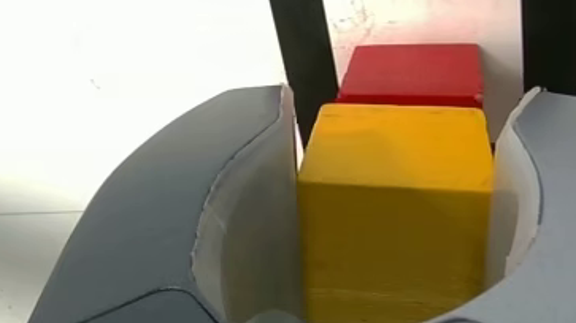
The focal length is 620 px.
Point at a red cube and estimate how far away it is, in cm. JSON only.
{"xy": [418, 73], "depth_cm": 18.2}
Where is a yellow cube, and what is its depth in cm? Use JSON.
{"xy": [421, 266], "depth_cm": 12.2}
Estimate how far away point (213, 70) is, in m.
0.227
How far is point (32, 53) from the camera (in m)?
0.240
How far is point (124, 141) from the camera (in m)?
0.252
